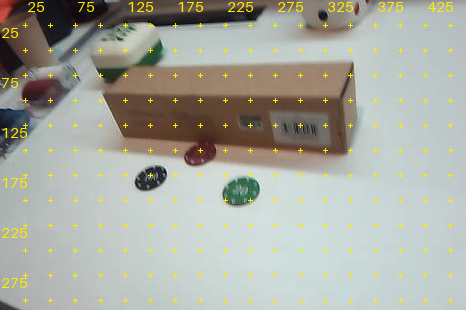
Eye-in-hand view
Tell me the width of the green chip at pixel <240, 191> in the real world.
39 mm
